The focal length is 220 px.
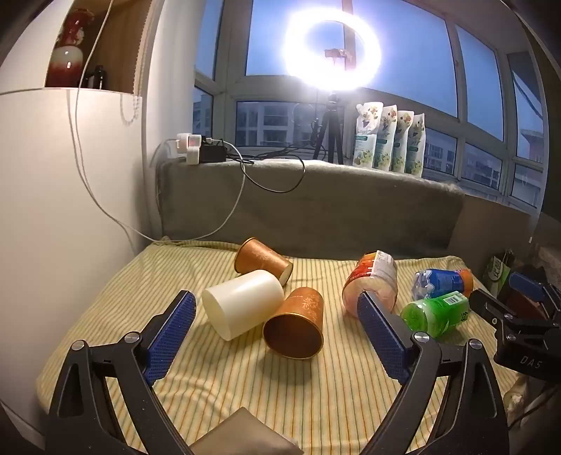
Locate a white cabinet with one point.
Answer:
[53, 210]

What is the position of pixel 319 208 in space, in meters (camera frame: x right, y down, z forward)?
(0.099, -0.055, 0.485)

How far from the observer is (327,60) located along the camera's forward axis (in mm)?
438

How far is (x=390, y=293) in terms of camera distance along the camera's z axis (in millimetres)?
260

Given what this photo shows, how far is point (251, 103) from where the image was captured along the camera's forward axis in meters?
1.10

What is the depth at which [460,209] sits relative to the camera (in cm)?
45.6

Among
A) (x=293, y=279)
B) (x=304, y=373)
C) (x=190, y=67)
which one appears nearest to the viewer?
(x=304, y=373)

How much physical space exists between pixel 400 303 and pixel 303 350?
0.21 meters

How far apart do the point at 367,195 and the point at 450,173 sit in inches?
50.99

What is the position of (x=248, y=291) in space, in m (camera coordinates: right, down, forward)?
(-0.035, 0.073, 0.261)

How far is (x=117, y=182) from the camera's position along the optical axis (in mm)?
388

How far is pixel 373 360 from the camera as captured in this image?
0.22 m

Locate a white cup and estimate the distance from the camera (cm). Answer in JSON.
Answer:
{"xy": [242, 303], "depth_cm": 24.7}

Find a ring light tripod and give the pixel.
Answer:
(330, 137)

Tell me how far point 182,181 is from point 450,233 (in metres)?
0.76

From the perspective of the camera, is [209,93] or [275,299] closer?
[275,299]

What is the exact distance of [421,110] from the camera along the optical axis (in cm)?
100.6

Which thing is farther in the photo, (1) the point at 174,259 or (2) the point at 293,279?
(1) the point at 174,259

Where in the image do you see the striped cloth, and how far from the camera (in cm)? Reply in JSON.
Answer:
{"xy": [245, 385], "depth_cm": 19.6}

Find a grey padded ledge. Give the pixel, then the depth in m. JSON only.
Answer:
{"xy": [316, 203], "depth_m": 0.481}

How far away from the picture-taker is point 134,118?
1.303 feet

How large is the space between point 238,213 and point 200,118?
30.70 inches
